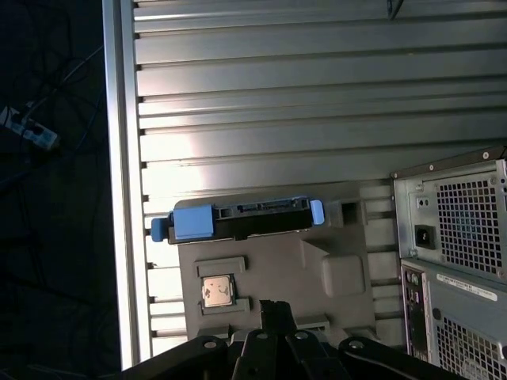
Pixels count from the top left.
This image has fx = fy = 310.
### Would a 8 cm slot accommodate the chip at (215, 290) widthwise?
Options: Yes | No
Yes

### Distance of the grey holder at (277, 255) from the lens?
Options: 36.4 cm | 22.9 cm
36.4 cm

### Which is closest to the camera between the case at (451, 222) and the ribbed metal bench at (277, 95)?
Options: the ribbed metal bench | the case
the case

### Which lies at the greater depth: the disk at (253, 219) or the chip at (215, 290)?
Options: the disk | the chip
the chip

